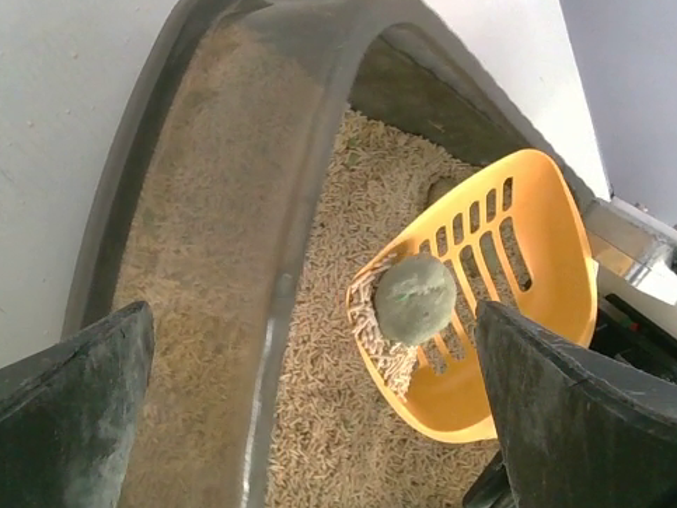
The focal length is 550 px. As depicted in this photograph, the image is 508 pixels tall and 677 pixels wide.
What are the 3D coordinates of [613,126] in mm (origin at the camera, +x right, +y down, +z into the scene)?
(333, -155, 667)

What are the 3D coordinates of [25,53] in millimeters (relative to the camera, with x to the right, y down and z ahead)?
(-115, -73, 194)

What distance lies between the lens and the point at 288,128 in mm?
147

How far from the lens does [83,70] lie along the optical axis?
8.21 inches

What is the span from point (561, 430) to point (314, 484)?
0.21m

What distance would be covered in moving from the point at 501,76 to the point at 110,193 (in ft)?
1.19

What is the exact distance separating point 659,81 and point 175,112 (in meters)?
0.61

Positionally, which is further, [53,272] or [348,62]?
[53,272]

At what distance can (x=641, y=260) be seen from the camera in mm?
215

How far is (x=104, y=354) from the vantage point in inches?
4.48

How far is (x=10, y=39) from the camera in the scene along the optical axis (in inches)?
7.47

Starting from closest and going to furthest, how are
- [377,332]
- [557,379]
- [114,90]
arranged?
[557,379] < [377,332] < [114,90]

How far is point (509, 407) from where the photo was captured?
0.12 metres

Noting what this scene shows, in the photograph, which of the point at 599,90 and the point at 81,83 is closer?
the point at 81,83

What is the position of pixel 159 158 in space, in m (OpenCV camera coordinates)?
(-0.055, -0.029, 0.165)

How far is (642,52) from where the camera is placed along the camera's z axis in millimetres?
591

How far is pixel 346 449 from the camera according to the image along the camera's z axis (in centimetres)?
30.2

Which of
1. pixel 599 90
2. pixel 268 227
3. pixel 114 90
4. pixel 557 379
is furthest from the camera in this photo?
pixel 599 90

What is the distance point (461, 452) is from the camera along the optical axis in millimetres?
363

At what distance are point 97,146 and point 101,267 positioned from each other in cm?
7.8

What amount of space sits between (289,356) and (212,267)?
13.7 centimetres

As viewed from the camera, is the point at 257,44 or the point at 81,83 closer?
the point at 257,44

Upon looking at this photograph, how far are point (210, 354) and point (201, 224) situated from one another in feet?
0.12
